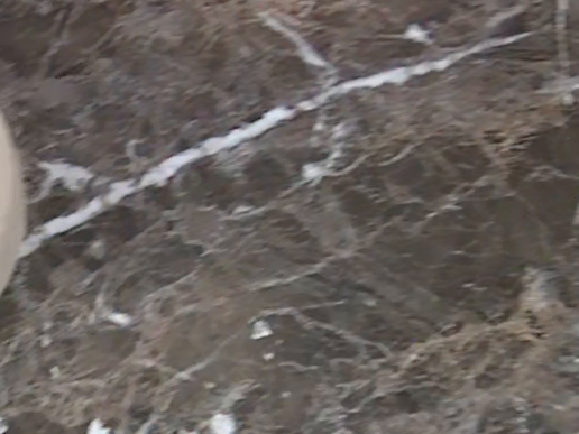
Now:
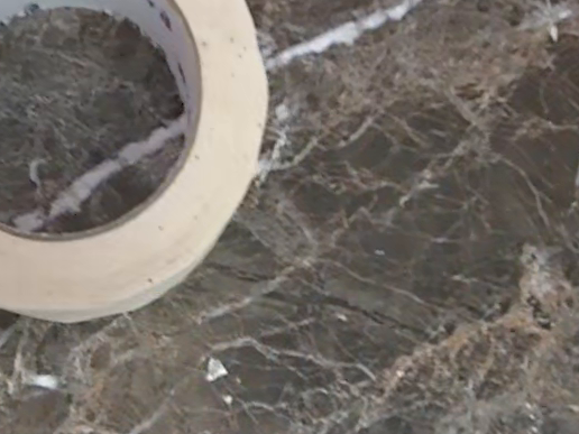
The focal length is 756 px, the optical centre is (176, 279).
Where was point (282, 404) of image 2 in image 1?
[312, 367]
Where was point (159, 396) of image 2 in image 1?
[212, 345]
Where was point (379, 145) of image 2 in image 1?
[415, 168]
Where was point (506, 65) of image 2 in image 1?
[526, 120]
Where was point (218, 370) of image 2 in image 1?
[262, 331]
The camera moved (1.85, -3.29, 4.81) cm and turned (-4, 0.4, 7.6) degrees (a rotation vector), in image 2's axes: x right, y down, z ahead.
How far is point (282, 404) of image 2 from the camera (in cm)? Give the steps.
In image 1: (312, 367)
Lens distortion: small, but non-square pixels can throw off triangulation
Depth ≈ 23.8 cm
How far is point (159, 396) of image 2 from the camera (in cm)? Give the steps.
In image 1: (212, 345)
Lens distortion: small, but non-square pixels can throw off triangulation
Depth ≈ 23.7 cm
